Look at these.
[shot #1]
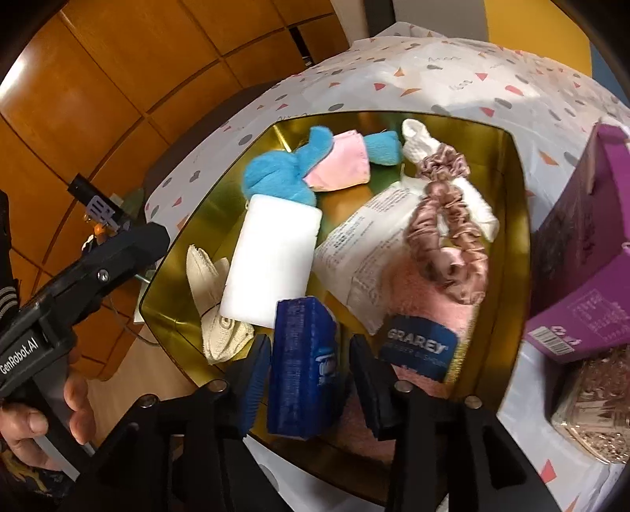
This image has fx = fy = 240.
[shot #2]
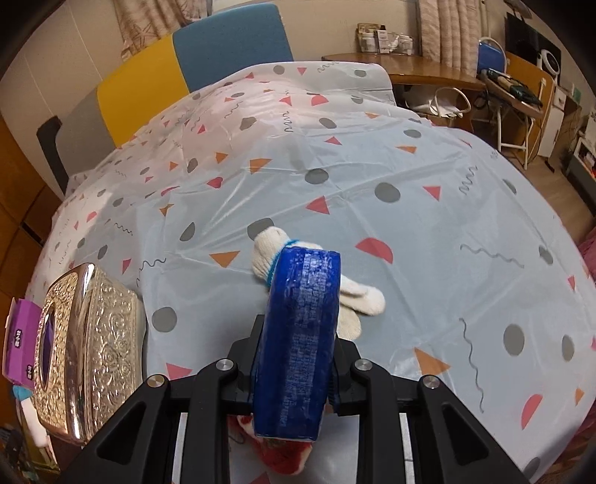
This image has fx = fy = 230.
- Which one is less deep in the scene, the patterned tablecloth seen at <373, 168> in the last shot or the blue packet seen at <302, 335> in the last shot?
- the blue packet
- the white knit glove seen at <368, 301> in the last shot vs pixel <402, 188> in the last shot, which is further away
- pixel <402, 188> in the last shot
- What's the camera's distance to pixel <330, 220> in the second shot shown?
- 23.8 centimeters
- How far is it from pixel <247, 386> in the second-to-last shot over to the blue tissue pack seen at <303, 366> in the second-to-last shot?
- 3.9 centimeters
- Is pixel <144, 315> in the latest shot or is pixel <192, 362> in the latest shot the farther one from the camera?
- pixel <144, 315> in the latest shot
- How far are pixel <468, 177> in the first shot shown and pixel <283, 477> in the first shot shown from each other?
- 29.8 centimeters
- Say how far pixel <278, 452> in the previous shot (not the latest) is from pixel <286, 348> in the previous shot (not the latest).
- 5.6 centimeters
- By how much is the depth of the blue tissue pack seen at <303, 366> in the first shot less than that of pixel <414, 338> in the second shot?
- 4.6 centimeters
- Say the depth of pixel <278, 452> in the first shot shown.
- 9.4 centimeters
